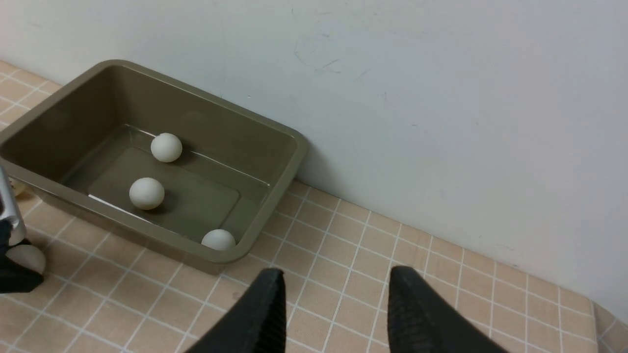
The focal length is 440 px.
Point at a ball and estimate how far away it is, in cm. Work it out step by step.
Location: (147, 192)
Opposite edges: (137, 180), (155, 207)
Span in pixels = sqrt((155 - 137)^2 + (207 - 180)^2) = 32 px
True span: about 3.9 cm
Distance from the camera = focal length * true span / span in pixels = 440 * 3.9 / 32 = 53.6 cm
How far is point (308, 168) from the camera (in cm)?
65.1
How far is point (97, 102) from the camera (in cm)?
59.7
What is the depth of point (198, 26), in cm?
54.4
